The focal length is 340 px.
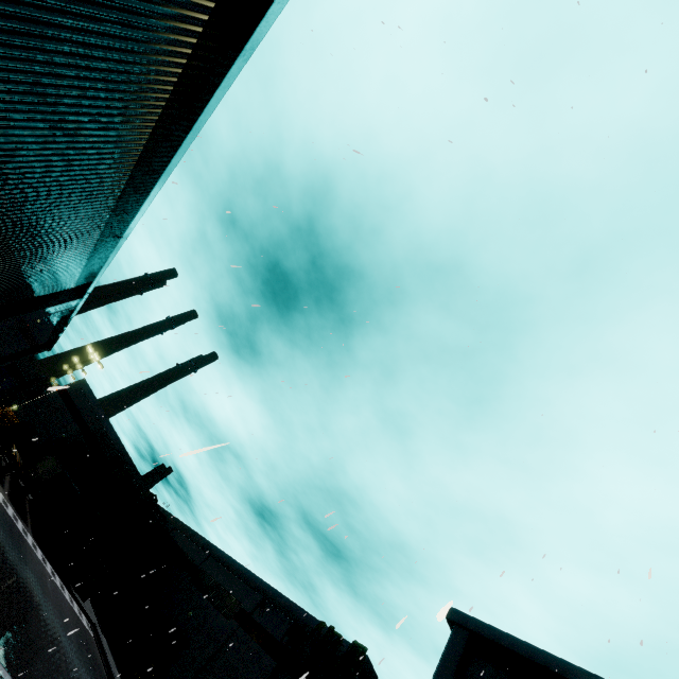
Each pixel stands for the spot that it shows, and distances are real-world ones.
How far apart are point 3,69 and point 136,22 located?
2.28ft

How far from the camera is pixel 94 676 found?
2094 cm

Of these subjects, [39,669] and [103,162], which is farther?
[39,669]

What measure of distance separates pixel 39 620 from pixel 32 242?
23680 mm

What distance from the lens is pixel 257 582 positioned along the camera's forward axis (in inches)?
1188

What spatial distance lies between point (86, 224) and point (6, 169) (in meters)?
1.52

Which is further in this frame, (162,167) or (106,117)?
(162,167)

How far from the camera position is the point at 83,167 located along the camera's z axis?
2.77 meters

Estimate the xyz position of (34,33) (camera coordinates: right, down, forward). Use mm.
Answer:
(-1427, -1432, 1588)

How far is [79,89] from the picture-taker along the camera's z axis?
200 cm

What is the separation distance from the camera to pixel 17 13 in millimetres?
1478

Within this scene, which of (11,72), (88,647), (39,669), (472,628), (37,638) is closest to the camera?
(11,72)

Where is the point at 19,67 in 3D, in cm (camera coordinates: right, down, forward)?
(-162, -138, 172)

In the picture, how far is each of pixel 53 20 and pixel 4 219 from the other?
2.29 m

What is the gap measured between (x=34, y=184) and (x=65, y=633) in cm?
2930

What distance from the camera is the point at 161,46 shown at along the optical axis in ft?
6.35

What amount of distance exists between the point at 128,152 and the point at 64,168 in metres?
0.49

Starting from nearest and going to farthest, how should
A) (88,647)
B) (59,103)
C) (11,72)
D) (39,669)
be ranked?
1. (11,72)
2. (59,103)
3. (39,669)
4. (88,647)

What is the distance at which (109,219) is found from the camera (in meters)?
3.90

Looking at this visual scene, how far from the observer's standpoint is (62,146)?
2.43 meters

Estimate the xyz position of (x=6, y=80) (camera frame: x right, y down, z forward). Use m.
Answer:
(-1.72, -1.35, 1.76)

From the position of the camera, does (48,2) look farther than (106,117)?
No

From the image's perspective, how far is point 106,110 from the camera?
2.26 metres
